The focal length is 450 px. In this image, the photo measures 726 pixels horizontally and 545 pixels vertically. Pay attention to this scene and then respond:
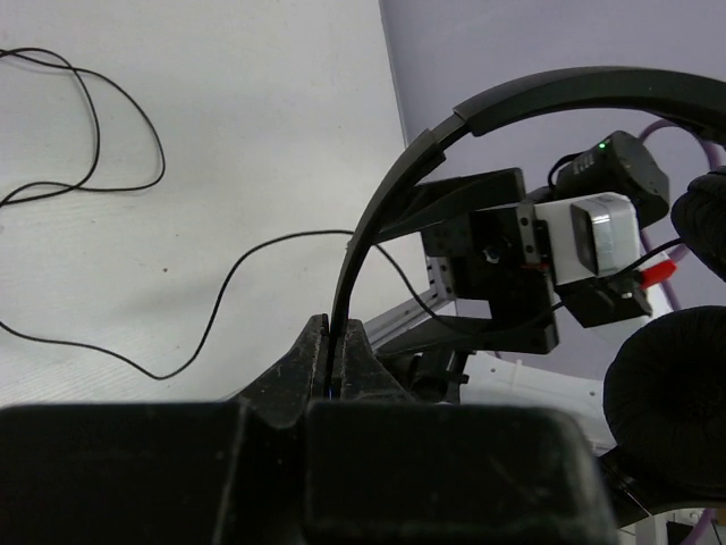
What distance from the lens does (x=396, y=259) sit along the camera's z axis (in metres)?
0.774

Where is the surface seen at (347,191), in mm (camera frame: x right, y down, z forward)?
(-10, -130, 678)

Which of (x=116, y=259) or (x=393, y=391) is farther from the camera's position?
(x=116, y=259)

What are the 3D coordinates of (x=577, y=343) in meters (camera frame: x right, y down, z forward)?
(0.397, 0.118, 0.785)

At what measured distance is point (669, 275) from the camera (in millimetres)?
267

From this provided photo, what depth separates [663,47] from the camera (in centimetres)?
64.4

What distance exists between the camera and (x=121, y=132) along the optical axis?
1.339ft

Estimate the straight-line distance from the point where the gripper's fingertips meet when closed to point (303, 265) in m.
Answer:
0.446

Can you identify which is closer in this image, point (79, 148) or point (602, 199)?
point (602, 199)

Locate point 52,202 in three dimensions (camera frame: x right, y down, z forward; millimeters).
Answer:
(-246, -60, 359)

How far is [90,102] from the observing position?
387 mm

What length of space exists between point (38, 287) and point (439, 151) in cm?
36.3

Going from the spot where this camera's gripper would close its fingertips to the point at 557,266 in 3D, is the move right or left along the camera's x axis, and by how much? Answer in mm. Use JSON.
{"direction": "right", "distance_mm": 144}

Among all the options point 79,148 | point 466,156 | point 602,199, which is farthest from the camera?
point 466,156

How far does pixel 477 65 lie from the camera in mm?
791

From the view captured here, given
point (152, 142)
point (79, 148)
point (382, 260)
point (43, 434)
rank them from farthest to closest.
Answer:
point (382, 260) > point (152, 142) > point (79, 148) > point (43, 434)

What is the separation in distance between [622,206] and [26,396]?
434 millimetres

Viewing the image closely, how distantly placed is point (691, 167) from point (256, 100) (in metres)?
0.625

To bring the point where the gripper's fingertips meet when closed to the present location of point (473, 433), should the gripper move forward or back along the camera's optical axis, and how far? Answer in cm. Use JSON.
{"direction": "back", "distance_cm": 11.6}

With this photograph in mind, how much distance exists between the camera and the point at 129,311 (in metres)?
0.403

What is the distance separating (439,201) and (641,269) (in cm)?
12.9

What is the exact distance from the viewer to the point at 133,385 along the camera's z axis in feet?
1.314

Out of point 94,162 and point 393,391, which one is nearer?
point 393,391

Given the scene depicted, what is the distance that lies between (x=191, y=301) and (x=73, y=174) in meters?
0.155

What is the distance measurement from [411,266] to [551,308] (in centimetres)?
50.4

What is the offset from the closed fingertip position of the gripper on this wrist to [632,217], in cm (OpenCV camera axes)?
(16.4, -5.1, 10.3)

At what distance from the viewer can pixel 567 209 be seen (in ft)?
0.948
